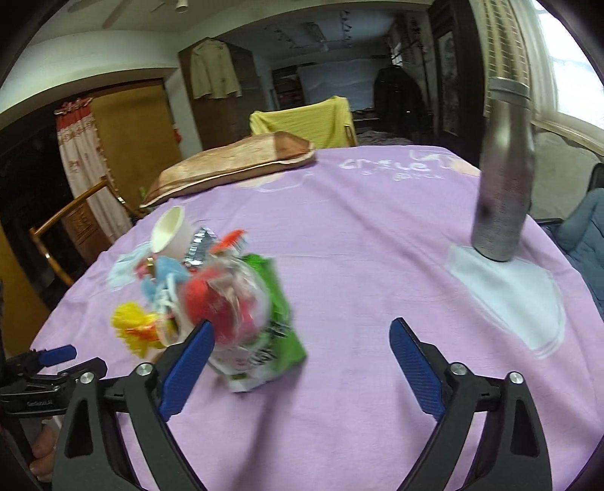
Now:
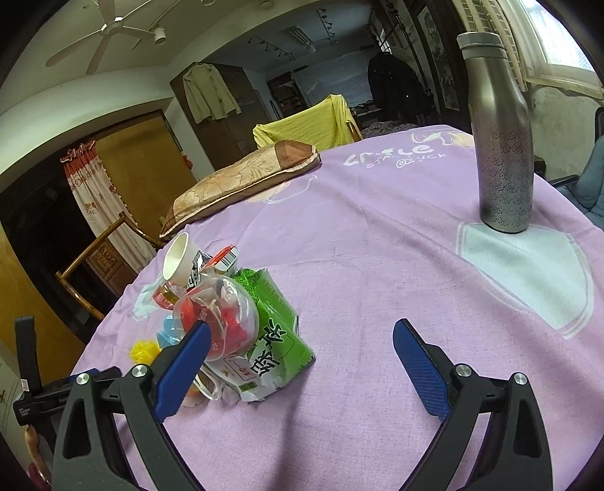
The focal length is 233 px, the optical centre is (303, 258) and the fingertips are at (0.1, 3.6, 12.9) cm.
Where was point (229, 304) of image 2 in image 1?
[247, 295]
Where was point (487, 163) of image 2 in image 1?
[488, 195]
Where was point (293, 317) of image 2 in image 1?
[290, 310]
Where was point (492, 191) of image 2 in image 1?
[487, 221]
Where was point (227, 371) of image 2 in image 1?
[221, 359]
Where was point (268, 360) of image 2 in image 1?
[266, 353]
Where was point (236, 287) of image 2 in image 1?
[253, 277]
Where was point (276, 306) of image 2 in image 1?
[278, 298]
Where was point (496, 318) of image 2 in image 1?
[479, 333]
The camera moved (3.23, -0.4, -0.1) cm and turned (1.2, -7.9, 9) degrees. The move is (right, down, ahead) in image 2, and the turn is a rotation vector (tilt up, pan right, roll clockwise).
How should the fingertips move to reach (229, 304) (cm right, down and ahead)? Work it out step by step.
Same point in image 1: (247, 295)
Lens distortion: small
Without the rotation = (247, 295) rotated by (-1.2, 7.9, -9) degrees = (287, 305)
Disparity in x = 287 - 229 = 58 px
Pixels from centre = 287 - 303 = -16 px
Depth = (focal length * move right - pixels from centre * move ahead) / disparity = (233 * 3.23 - (-16) * (-0.1)) / 58 = (752.59 - 1.6) / 58 = 750.99 / 58 = 12.9 cm
Right of the camera ≈ -4.3 cm
Down from the camera ≈ 2.7 cm
From the fingertips = (right, down, depth) - fingertips = (-4.3, 2.7, 12.9) - (0.1, 3.6, 12.9) = (-4.4, -0.9, 0.0) cm
Between the fingers? maybe
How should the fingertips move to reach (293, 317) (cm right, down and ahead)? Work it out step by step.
Same point in image 1: (290, 310)
Lens distortion: small
Without the rotation = (290, 310) rotated by (-1.2, 7.9, -9) degrees = (331, 314)
Disparity in x = 331 - 293 = 38 px
Pixels from centre = 331 - 303 = 28 px
Depth = (focal length * move right - pixels from centre * move ahead) / disparity = (233 * 3.23 - 28 * (-0.1)) / 38 = (752.59 - (-2.8)) / 38 = 755.39 / 38 = 19.9 cm
Right of the camera ≈ -0.9 cm
Down from the camera ≈ 5.2 cm
From the fingertips = (right, down, depth) - fingertips = (-0.9, 5.2, 19.9) - (0.1, 3.6, 12.9) = (-1.0, 1.6, 7.0) cm
Between the fingers? no
